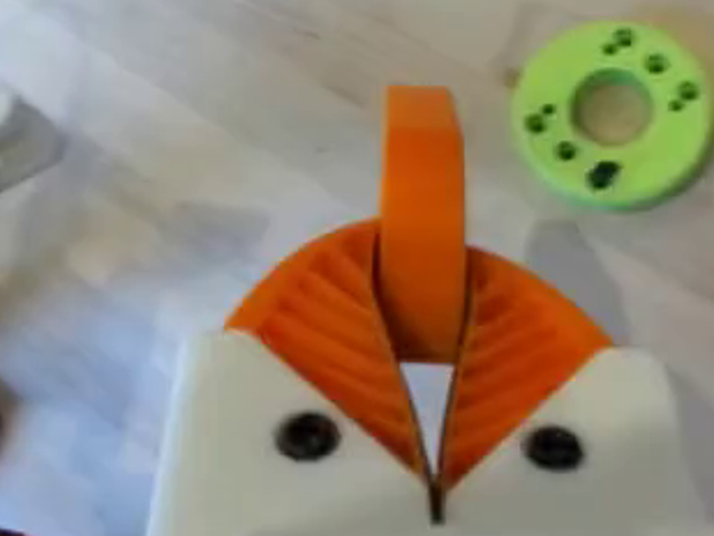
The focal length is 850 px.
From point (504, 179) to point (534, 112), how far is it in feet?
0.121

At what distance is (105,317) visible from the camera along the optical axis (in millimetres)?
463

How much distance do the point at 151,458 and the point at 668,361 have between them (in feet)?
0.842

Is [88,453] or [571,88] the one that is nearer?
[571,88]

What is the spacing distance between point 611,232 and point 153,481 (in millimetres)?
256

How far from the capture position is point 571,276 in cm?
38.5

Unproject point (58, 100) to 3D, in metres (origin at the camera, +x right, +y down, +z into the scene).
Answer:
(-0.170, -0.097, 0.494)

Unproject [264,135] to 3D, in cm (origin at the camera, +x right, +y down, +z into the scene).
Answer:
(-4.8, -7.1, 44.8)

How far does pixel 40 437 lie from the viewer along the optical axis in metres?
0.464

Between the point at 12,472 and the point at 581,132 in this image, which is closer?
the point at 581,132

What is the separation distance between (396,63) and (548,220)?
0.115 m

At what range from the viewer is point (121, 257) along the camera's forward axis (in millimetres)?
465

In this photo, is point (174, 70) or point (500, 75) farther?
point (174, 70)

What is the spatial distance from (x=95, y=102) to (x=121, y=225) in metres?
0.075

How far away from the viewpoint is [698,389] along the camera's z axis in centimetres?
35.9

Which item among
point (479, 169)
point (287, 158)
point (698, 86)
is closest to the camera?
point (698, 86)

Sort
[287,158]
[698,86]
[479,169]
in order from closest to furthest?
1. [698,86]
2. [479,169]
3. [287,158]

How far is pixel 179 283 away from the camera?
1.480 ft

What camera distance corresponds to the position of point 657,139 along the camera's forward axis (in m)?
0.364

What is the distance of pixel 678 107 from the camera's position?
1.211ft

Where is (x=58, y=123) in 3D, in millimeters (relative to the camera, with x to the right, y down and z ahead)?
(-169, -83, 492)

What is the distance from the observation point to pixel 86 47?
494mm

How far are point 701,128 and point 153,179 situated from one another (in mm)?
282
